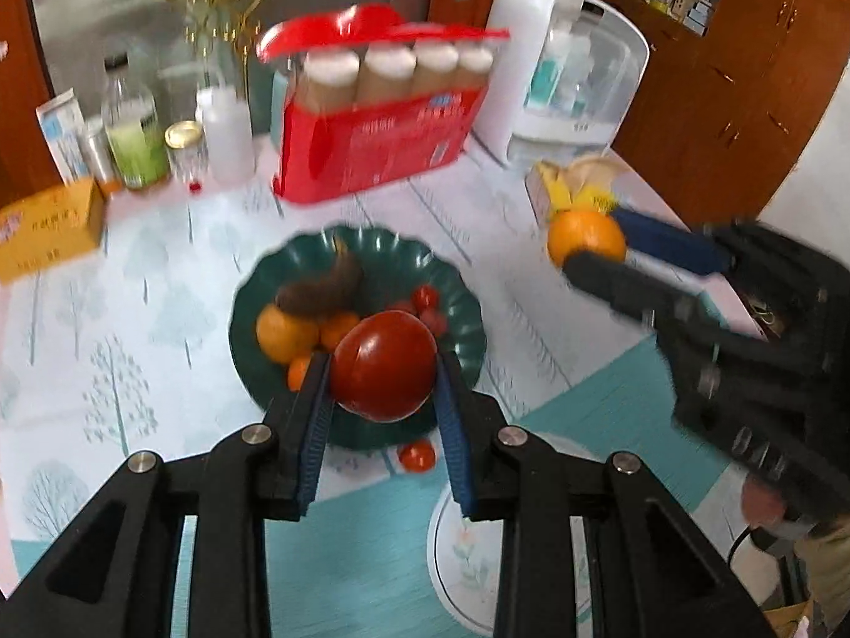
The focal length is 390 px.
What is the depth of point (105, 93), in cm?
34.2
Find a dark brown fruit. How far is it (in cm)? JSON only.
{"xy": [321, 288], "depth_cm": 31.1}
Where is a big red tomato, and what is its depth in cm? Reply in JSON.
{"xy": [384, 365], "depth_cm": 11.2}
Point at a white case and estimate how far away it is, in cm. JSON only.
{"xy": [568, 74], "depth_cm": 51.8}
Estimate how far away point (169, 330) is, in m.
0.341
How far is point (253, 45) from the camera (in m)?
0.466
